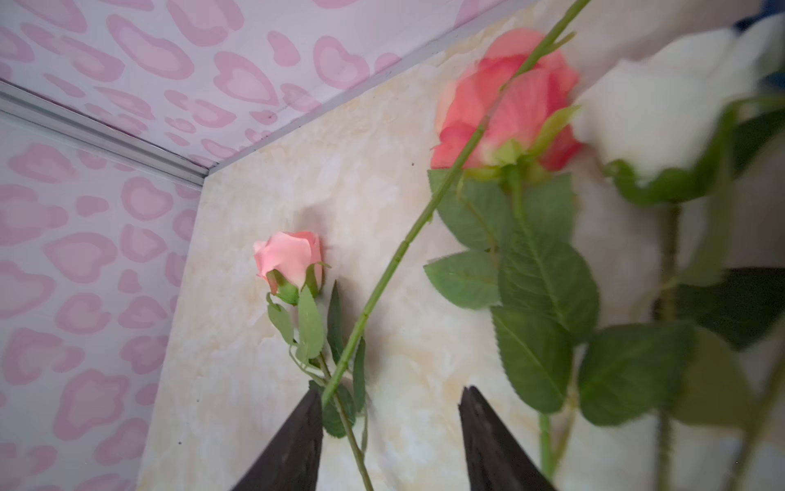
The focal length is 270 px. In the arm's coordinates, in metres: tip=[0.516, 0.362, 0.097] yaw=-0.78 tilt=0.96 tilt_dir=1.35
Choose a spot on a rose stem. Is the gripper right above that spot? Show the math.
Rose stem: at (671, 213)
Going straight down, the gripper lands at: (474, 377)
Gap right in the image ≈ 0.097 m
Gap up in the image ≈ 0.069 m
Image right, in the arm's axes = (cos(yaw), sin(yaw)) = (cos(-0.78), sin(-0.78)) = (0.711, -0.703)
Image up, in the arm's axes = (-sin(yaw), cos(yaw)) = (0.703, 0.711)
Move = gap right * image right + gap up * image up = 0.097 * (0.711, -0.703) + 0.069 * (0.703, 0.711) = (0.117, -0.019) m
Goal = tip + move = (0.516, 0.362) + (0.117, -0.019) = (0.633, 0.343) m
Distance to move = sqrt(0.117^2 + (-0.019)^2) = 0.119 m
Lined up (within 0.02 m)? 0.119 >= 0.02, so no
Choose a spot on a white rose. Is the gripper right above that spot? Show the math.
White rose: at (652, 106)
Going straight down, the gripper lands at: (474, 377)
Gap right in the image ≈ 0.092 m
Gap up in the image ≈ 0.095 m
Image right, in the arm's axes = (cos(yaw), sin(yaw)) = (cos(-0.78), sin(-0.78)) = (0.711, -0.703)
Image up, in the arm's axes = (-sin(yaw), cos(yaw)) = (0.703, 0.711)
Move = gap right * image right + gap up * image up = 0.092 * (0.711, -0.703) + 0.095 * (0.703, 0.711) = (0.132, 0.003) m
Goal = tip + move = (0.516, 0.362) + (0.132, 0.003) = (0.648, 0.365) m
Distance to move = sqrt(0.132^2 + 0.003^2) = 0.132 m
Lined up (within 0.02 m)? 0.132 >= 0.02, so no
